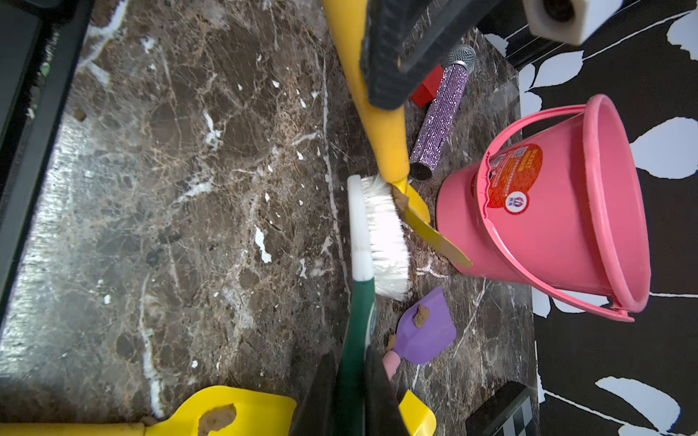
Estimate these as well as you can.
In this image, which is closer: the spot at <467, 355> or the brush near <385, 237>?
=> The brush near <385, 237> is the nearer one.
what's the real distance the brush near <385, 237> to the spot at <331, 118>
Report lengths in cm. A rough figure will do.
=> My estimate is 20 centimeters.
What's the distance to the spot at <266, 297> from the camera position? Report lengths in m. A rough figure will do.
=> Close to 0.22 meters.
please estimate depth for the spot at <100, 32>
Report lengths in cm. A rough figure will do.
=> 17 centimeters, roughly.
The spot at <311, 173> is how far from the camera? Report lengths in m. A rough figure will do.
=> It's about 0.26 meters away.
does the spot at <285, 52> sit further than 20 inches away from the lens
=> No
